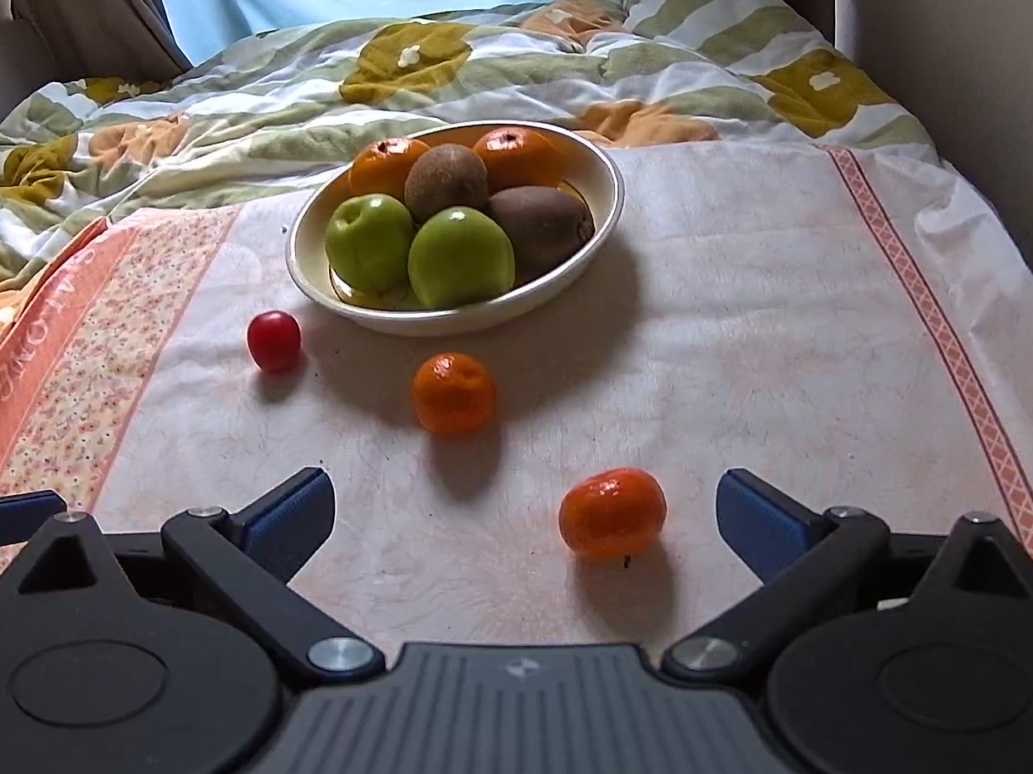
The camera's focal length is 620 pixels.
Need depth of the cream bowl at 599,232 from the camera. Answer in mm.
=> Somewhere near 318 mm.
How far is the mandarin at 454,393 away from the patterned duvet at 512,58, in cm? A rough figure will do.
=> Looks like 79 cm.
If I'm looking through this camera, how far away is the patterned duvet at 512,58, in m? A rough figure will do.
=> Roughly 0.91 m.
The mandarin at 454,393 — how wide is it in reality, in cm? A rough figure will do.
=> That'd be about 4 cm.
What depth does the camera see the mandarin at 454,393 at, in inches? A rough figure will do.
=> Roughly 10 in.
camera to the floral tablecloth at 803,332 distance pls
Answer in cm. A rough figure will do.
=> It's 30 cm away.
